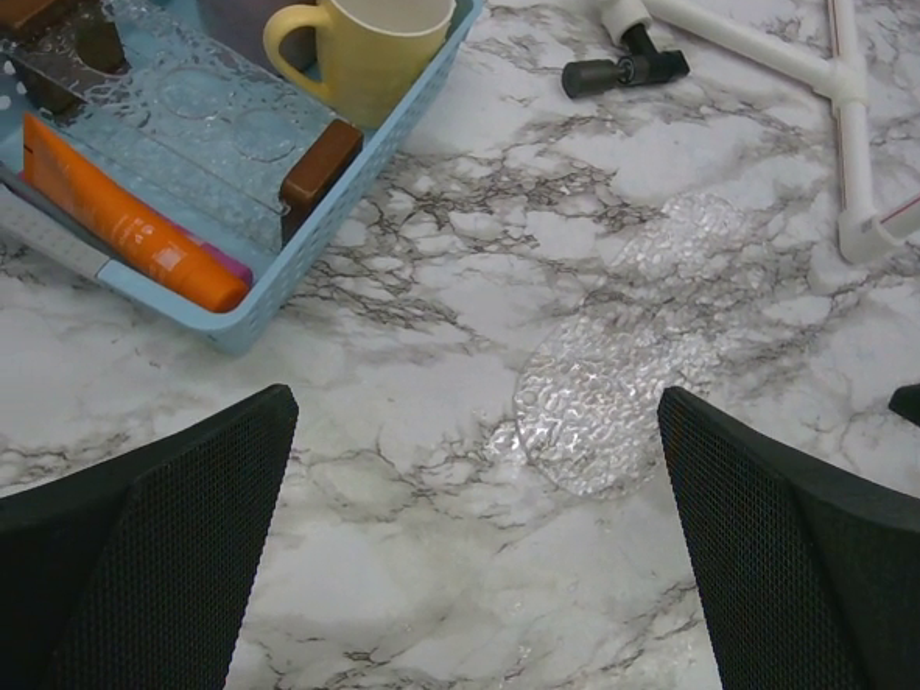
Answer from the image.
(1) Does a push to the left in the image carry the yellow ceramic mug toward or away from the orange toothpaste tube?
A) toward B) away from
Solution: A
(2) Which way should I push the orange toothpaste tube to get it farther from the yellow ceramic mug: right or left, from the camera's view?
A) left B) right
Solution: A
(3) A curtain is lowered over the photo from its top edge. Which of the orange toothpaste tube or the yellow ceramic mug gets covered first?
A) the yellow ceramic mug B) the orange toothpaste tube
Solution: A
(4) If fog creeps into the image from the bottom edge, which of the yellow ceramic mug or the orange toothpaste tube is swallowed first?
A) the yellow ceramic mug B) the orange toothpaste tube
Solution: B
